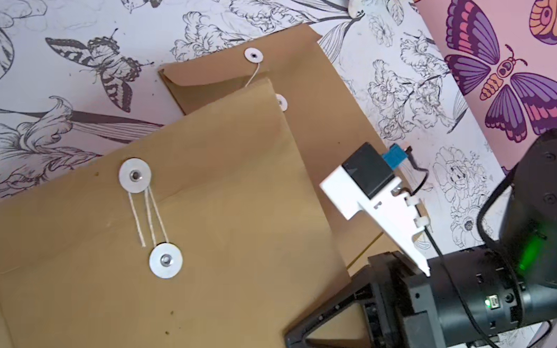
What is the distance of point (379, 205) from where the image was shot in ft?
0.772

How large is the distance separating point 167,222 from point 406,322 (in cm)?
18.0

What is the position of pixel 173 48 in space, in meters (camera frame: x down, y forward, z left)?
(-0.136, 0.443, 0.118)

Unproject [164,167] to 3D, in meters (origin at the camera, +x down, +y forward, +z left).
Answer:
(-0.004, 0.280, 0.082)

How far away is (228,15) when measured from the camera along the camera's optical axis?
1.625 feet

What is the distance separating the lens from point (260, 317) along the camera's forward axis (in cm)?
25.8

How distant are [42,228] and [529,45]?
72.5cm

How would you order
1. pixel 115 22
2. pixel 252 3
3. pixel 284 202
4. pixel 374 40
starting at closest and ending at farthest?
pixel 284 202
pixel 115 22
pixel 252 3
pixel 374 40

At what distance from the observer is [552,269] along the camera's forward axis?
174mm

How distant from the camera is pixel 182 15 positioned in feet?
1.525

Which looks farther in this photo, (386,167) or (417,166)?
(417,166)

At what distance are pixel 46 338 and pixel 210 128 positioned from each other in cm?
18.5

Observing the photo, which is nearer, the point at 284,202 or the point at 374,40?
the point at 284,202

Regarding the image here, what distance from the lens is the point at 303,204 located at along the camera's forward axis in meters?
0.266

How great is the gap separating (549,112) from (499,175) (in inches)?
5.18

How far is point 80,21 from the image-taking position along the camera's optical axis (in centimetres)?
41.0

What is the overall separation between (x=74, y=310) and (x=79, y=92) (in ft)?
0.667

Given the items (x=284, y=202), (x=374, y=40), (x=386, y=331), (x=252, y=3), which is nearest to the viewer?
(x=386, y=331)

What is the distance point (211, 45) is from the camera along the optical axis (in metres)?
0.466

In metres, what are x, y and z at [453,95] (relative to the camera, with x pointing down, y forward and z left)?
(-0.141, 0.652, -0.338)

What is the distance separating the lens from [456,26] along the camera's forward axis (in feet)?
2.245

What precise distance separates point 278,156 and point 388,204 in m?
0.089
